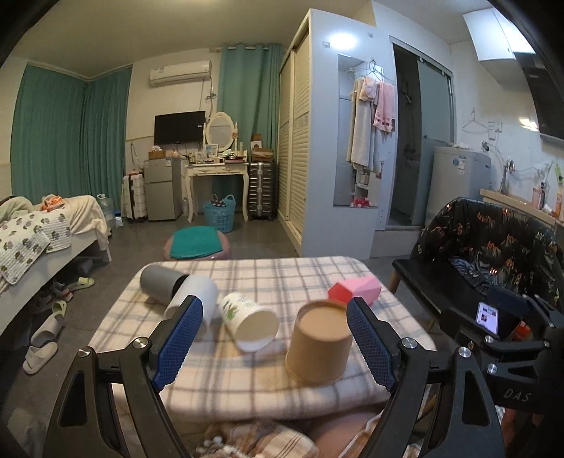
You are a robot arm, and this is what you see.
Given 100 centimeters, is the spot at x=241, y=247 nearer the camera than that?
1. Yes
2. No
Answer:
2.
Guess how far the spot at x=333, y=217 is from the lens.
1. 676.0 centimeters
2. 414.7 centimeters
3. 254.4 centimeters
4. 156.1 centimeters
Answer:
4.
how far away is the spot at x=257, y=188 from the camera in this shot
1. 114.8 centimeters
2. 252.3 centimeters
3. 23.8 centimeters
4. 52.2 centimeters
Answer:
2.
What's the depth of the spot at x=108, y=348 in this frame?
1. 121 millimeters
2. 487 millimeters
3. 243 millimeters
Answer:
3.
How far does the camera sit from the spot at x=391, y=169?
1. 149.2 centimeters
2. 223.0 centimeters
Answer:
1.
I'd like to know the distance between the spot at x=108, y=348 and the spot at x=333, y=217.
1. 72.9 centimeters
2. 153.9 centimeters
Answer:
2.
